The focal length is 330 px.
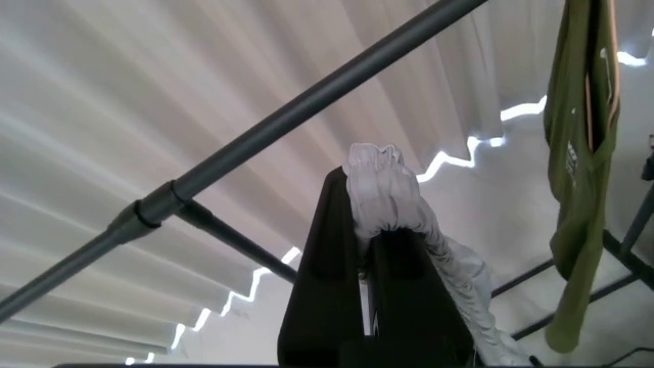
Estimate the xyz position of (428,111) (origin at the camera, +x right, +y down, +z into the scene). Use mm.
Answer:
(384, -273, 1224)

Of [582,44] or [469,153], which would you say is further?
[469,153]

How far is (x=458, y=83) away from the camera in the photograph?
1.145 meters

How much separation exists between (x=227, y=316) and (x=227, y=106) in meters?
1.080

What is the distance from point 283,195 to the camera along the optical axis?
4.278ft

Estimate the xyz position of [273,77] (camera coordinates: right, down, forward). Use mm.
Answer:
(-151, -312, 948)

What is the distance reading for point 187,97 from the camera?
2.913ft

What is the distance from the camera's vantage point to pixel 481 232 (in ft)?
4.121

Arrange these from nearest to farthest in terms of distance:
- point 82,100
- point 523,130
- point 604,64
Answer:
point 604,64 → point 82,100 → point 523,130

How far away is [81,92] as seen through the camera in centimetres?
78.0

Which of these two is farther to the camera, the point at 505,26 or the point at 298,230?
the point at 298,230

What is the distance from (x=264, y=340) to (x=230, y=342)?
0.630ft

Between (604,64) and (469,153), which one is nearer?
(604,64)

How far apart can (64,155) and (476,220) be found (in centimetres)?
137.6

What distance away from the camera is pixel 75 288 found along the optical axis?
1190 mm

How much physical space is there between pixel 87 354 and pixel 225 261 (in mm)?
760

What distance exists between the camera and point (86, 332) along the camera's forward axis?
1340 mm

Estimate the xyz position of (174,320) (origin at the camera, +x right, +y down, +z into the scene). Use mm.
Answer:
(-714, 638, 1534)

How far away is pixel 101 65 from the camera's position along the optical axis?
0.763 metres

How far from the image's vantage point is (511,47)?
112.1 cm

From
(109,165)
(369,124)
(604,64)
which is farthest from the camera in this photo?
(369,124)

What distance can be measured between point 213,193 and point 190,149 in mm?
185

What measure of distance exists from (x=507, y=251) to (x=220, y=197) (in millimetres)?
1048
